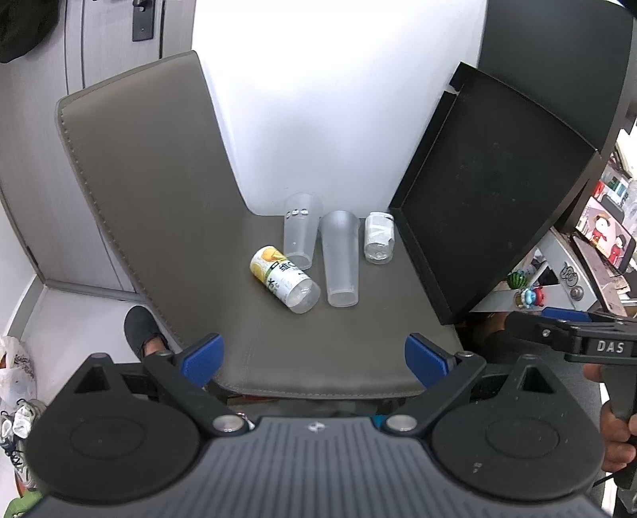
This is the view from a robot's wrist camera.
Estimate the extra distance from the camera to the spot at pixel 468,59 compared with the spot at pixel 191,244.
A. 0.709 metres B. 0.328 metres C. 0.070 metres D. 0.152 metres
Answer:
C.
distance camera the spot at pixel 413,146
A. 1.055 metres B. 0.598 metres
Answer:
B.
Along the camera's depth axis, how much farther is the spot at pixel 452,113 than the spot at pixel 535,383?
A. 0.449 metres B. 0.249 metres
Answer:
A.
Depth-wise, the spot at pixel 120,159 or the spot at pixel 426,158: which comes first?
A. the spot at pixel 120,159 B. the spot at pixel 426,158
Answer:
A.
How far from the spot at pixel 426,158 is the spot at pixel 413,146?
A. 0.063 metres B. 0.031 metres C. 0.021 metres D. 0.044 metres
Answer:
D.
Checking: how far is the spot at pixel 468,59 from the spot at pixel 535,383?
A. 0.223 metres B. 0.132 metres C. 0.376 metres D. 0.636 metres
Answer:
D.
